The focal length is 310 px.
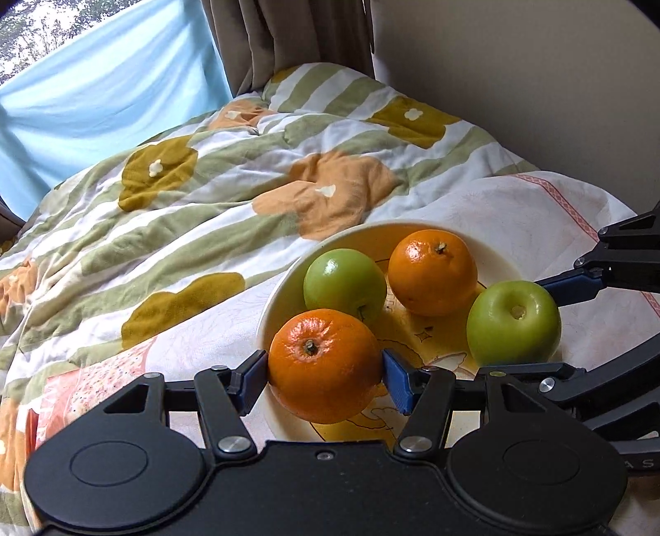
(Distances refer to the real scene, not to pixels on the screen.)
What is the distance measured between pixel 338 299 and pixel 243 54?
1.097 m

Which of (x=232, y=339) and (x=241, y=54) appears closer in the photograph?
(x=232, y=339)

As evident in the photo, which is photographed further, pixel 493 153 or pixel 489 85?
pixel 489 85

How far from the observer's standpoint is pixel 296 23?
2.534 ft

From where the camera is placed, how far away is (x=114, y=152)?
38.62 inches

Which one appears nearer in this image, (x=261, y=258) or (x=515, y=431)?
(x=515, y=431)

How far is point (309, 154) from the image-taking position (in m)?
0.650

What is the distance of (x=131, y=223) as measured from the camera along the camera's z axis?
1.971ft

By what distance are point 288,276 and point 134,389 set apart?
139mm

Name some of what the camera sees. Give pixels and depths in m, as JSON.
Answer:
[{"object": "cream bowl", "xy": [498, 259], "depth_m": 0.203}, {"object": "rumpled quilt", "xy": [206, 185], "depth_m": 0.622}, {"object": "orange", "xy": [325, 364], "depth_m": 0.124}, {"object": "wall", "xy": [536, 83], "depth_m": 0.538}]

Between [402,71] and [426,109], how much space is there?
462mm

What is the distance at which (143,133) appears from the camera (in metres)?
1.005

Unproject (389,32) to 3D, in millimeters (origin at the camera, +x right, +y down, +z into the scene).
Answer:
(247, -980, 866)

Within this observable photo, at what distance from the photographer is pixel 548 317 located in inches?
4.61

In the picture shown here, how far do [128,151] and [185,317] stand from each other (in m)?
0.637

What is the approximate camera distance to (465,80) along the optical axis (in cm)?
74.9

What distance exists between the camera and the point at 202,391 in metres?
0.087

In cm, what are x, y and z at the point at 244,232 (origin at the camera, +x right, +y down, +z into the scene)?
(-14.3, -9.5, 52.6)
